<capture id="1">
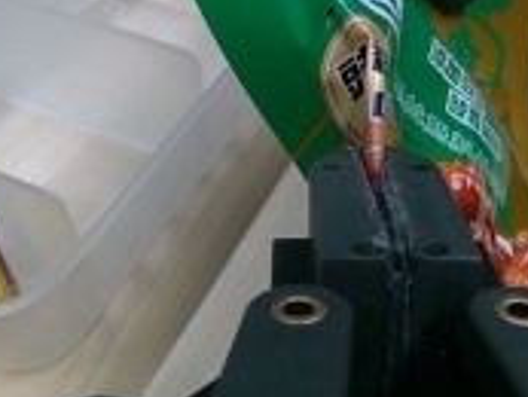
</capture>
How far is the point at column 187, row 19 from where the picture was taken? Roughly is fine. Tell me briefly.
Roughly 14 in from the viewpoint.

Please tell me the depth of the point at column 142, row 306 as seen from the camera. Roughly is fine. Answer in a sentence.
It's about 10 in away.

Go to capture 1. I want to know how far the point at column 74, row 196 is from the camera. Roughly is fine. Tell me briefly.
11 in or so.

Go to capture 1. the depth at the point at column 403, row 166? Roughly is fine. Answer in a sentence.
I'd say 4 in.

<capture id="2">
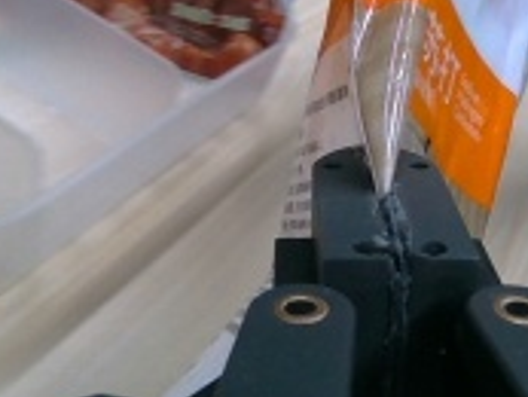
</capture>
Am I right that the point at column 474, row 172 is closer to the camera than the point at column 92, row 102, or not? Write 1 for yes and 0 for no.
1

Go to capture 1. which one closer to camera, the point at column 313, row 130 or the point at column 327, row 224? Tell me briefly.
Closer: the point at column 327, row 224

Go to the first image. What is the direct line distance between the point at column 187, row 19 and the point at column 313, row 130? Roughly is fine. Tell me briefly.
roughly 9 in

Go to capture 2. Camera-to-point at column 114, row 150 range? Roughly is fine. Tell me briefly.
10 in or so.

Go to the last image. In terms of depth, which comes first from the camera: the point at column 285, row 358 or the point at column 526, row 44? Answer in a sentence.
The closer one is the point at column 285, row 358.

